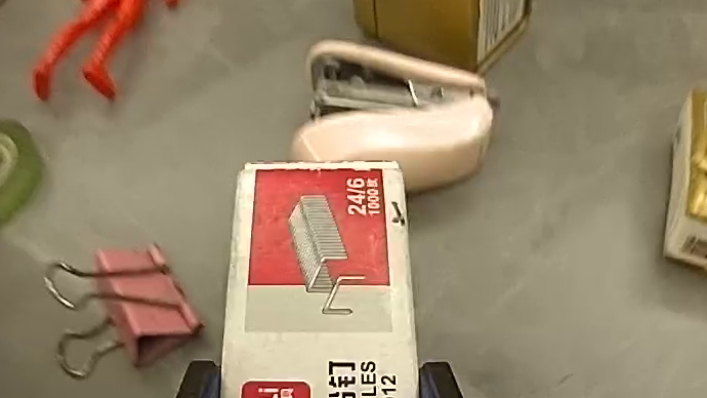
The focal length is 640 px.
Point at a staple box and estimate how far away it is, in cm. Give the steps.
Pixel: (317, 327)
Opposite edges: (223, 322), (414, 322)
Span in pixels = 414 - 223 = 191 px
Physical span ~ 3.7 cm
Distance from the camera = focal length * physical span / span in pixels = 640 * 3.7 / 191 = 12.4 cm
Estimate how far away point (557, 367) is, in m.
0.152
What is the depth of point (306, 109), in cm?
21.6
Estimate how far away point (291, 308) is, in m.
0.123
